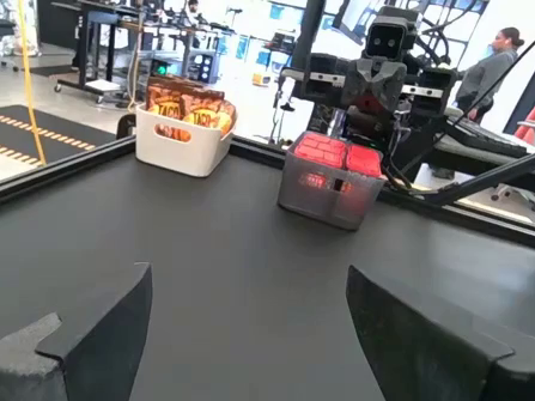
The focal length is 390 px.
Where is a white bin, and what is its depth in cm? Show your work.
Position in the image: (190, 157)
Endpoints: (173, 170), (184, 122)
Apparent span = sqrt((184 - 173)^2 + (170 - 122)^2) = 49 px
Real span ≈ 7.1 cm
Distance from the camera = focal length * real span / apparent span = 390 * 7.1 / 49 = 56.5 cm
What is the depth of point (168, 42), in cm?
398.5
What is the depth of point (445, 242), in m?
0.543
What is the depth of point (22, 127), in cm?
303.5
